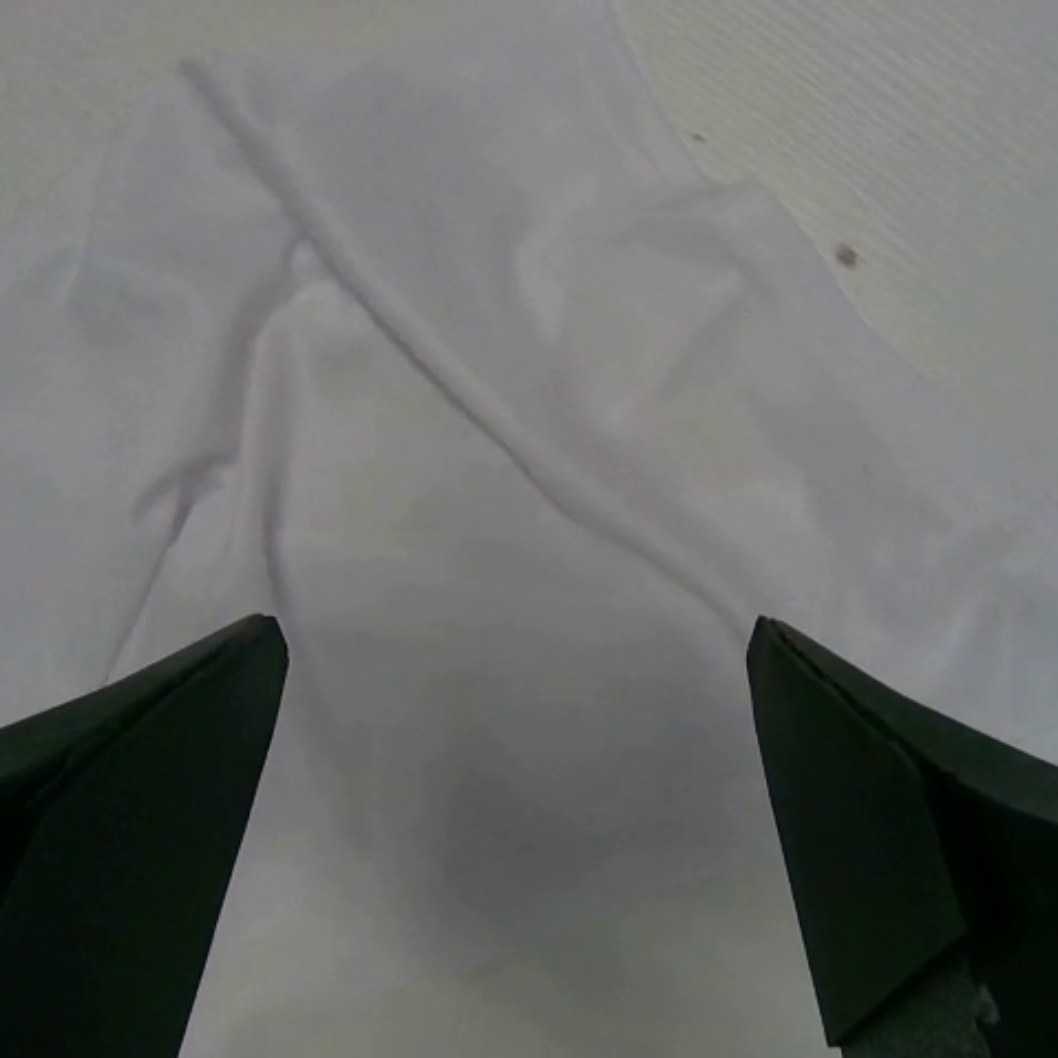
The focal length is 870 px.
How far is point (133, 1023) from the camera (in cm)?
9.8
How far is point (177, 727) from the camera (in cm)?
10.9
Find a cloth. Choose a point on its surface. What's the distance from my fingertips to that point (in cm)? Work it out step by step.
Where the fingertips would meet: pixel (513, 640), depth ≈ 14.9 cm
Cloth: pixel (396, 352), depth ≈ 25.9 cm
Ahead = object depth - fingertip depth = 25.9 - 14.9 = 11.0 cm
Right of the fingertips ≈ -4.0 cm
Down from the fingertips ≈ -7.4 cm
Total distance = sqrt(ahead^2 + right^2 + down^2) = sqrt(11.0^2 + (-4.0)^2 + (-7.4)^2) = 13.8 cm
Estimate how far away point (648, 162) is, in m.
0.252
